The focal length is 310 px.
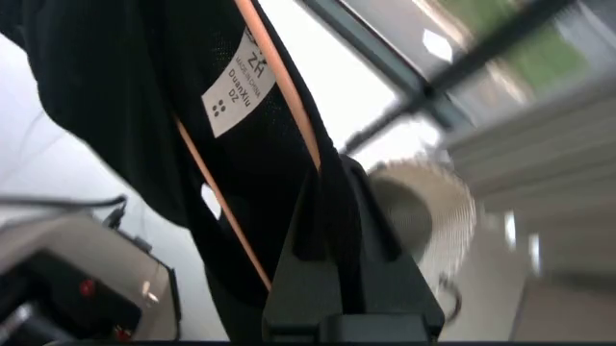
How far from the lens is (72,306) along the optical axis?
67.1 centimetres

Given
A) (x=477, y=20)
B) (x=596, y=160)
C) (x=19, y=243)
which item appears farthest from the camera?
(x=477, y=20)

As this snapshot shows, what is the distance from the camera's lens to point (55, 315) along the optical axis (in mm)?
683

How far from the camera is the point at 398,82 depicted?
4.408 feet

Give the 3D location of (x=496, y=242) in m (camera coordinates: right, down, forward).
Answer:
(0.802, 0.302, 1.314)

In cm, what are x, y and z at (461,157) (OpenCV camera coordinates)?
(58.9, -5.5, 118.8)

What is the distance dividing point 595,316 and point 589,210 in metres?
0.392

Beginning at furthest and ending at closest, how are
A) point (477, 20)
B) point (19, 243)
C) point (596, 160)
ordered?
point (477, 20), point (596, 160), point (19, 243)

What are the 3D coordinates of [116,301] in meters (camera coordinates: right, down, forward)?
(-0.423, 0.290, 0.690)

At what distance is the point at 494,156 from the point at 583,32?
416mm

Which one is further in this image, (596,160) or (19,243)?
(596,160)

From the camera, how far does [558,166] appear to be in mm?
944

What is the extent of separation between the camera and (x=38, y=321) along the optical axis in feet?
2.185

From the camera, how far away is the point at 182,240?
0.970 meters

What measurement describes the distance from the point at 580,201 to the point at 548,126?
287 millimetres

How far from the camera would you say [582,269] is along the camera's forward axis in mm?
1151

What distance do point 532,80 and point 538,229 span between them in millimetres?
567

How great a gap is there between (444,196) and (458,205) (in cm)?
4.2

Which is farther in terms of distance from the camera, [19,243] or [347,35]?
[347,35]

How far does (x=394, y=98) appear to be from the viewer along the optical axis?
1.341 metres

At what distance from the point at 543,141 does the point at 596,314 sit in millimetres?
671

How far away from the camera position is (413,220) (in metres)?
0.962

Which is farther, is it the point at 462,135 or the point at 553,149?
the point at 462,135
